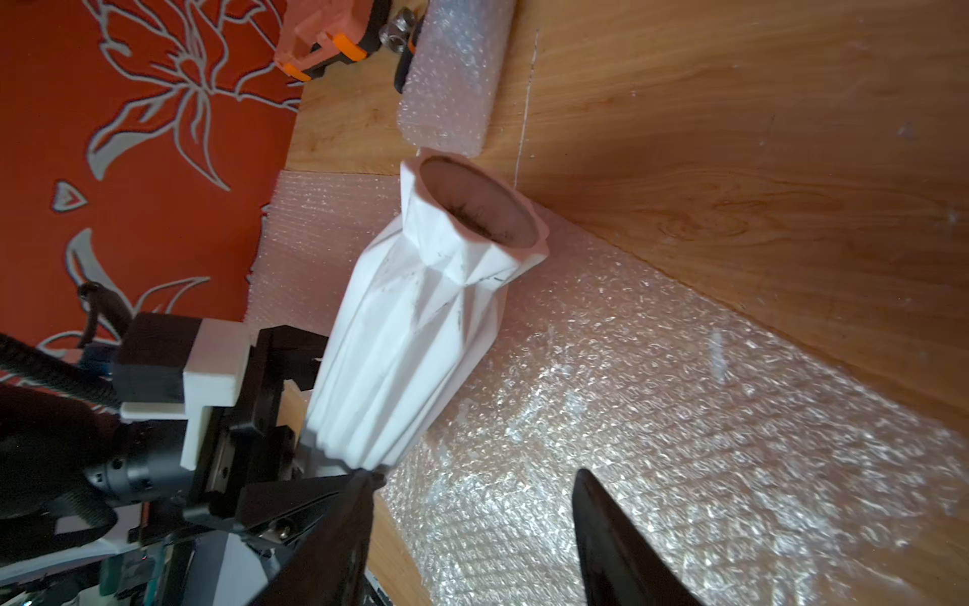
[request] What's the distance from the claw tips to the bubble wrap at column 455, row 68?
[reply] 12.2 inches
